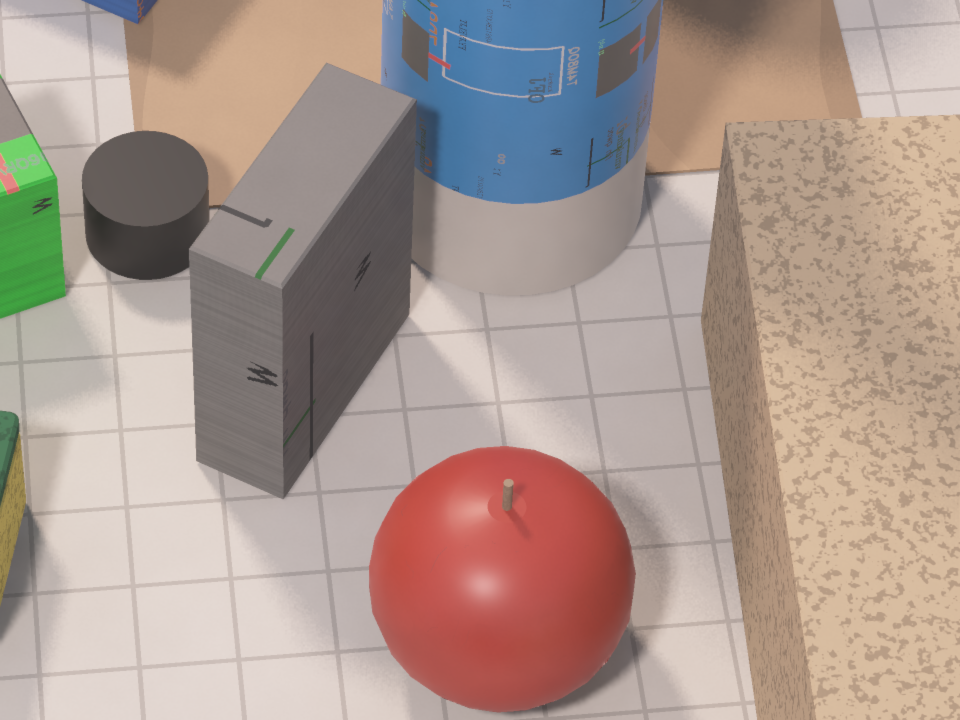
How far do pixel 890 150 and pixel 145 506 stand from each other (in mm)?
221

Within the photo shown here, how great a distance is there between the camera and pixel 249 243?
40.12 inches

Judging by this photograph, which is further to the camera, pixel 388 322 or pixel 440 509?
pixel 388 322

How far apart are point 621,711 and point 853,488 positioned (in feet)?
0.331

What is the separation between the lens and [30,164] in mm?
1085

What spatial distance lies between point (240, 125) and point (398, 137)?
124 mm

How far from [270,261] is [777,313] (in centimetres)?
13.0

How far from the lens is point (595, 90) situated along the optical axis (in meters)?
1.068

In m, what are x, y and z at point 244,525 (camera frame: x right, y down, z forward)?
(-0.063, 0.045, 1.078)

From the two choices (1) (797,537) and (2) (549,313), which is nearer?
(1) (797,537)

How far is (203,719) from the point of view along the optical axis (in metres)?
1.039

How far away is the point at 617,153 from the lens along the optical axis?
43.23 inches

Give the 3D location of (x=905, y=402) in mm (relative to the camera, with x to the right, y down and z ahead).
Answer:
(107, 11, 1003)

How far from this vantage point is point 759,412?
101.8 cm

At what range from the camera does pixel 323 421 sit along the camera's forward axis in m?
1.088

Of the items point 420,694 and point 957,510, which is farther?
point 420,694

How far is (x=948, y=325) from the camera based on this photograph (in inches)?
40.11
